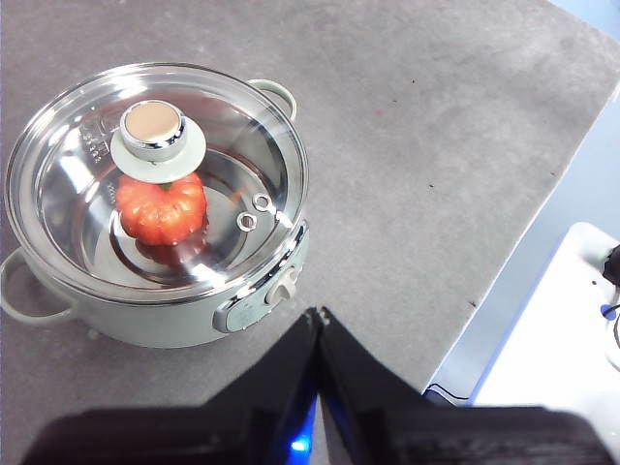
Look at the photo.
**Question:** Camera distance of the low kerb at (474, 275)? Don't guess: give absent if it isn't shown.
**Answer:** absent

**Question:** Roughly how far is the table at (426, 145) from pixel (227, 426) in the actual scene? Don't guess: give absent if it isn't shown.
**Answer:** 59.2 centimeters

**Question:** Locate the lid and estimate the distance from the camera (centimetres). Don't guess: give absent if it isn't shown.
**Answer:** (92, 194), 41.9 centimeters

